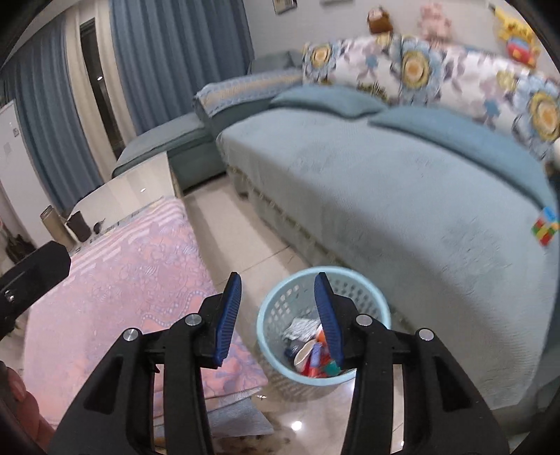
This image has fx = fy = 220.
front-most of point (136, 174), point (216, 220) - Point (136, 174)
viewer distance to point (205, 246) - 100 cm
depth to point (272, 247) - 93 cm
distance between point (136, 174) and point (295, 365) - 106 cm
